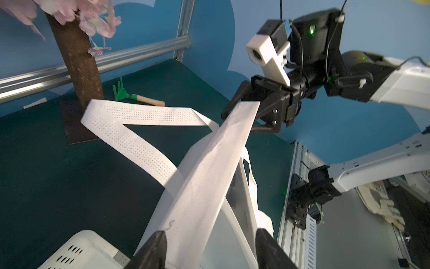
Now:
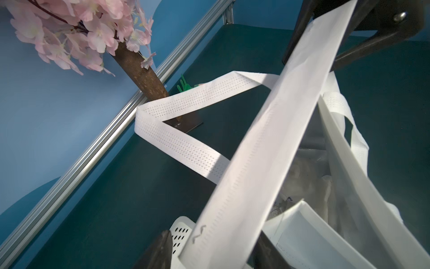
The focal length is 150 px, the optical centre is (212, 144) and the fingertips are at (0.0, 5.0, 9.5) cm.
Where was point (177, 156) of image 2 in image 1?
[138, 161]
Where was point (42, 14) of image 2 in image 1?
out of view
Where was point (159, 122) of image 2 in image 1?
[120, 125]
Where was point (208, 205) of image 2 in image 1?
[175, 205]
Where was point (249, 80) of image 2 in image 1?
[199, 119]
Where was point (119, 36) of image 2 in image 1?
[81, 14]
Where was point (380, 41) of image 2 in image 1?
[266, 129]
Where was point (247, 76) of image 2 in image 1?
[199, 116]
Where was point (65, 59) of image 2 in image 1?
out of view
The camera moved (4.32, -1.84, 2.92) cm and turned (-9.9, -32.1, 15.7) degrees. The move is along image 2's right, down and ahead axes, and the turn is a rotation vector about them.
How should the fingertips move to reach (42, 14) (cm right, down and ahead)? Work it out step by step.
In image 1: out of view, so can't triangulate
Depth ≈ 15.4 cm
Right of the camera ≈ -17.3 cm
Down from the camera ≈ -12.5 cm
Offset = (right, down, depth) − fingertips = (-17.3, -12.5, 15.4) − (0.0, 5.0, 9.5) = (-17.3, -17.5, 5.9) cm
Between the fingers? no
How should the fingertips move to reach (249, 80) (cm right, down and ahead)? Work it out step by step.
In image 1: (199, 119)
Lens distortion: small
Corrected for the turn = (199, 119) rotated by (9.9, 32.1, -15.7) degrees = (277, 79)
Disparity in x = 277 − 249 = 28 px
Pixels from centre = 277 − 212 = 65 px
Depth = (focal length × move right − pixels from centre × move ahead) / disparity = (150 × 4.32 − 65 × 2.92) / 28 = (648 − 189.8) / 28 = 458.2 / 28 = 16.4 cm
Right of the camera ≈ 4.0 cm
Down from the camera ≈ -6.6 cm
Offset = (right, down, depth) − fingertips = (4.0, -6.6, 16.4) − (0.0, 5.0, 9.5) = (4.0, -11.6, 6.9) cm
Between the fingers? no
